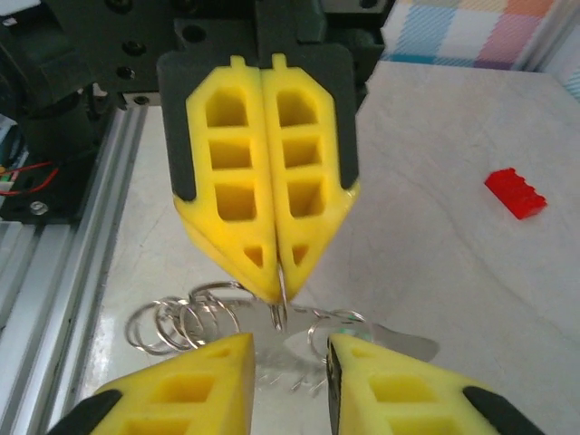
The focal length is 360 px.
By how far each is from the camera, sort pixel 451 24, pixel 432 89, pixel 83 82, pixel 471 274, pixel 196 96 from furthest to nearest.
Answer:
pixel 451 24, pixel 432 89, pixel 471 274, pixel 83 82, pixel 196 96

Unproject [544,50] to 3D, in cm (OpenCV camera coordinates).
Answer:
(49.5, -32.3, 67.6)

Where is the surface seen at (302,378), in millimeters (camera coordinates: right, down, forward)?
(13, 125, 278)

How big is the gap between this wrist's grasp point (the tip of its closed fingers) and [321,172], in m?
0.048

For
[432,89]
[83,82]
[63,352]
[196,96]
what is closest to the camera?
[196,96]

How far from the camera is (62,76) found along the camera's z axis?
0.298m

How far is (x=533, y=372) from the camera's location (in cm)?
30.0

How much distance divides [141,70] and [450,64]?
0.749 m

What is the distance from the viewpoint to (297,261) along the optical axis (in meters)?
0.097

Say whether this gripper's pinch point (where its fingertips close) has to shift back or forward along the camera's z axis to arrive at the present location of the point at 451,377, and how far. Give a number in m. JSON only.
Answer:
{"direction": "back", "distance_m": 0.026}

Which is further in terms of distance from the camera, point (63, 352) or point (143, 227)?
point (143, 227)

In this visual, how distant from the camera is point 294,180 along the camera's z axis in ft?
0.309

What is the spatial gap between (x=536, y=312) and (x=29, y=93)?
491 millimetres

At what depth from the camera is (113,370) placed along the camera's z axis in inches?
10.37

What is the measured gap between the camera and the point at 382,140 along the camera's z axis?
47.7 cm

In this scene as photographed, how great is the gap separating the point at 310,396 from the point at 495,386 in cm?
15.4

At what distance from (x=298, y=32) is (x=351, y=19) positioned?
0.035 metres

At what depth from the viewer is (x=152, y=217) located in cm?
35.5

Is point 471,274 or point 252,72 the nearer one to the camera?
point 252,72

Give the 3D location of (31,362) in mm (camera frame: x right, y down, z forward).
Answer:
(-189, 107, 262)

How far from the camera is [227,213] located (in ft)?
0.328

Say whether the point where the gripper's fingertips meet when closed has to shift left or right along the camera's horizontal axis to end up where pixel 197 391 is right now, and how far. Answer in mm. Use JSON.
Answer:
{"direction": "left", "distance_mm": 19}

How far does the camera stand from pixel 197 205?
90 mm

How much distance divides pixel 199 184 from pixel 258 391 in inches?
8.84

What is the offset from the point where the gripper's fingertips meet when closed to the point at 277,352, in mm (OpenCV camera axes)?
(-8, 73, 195)

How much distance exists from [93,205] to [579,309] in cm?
48.9
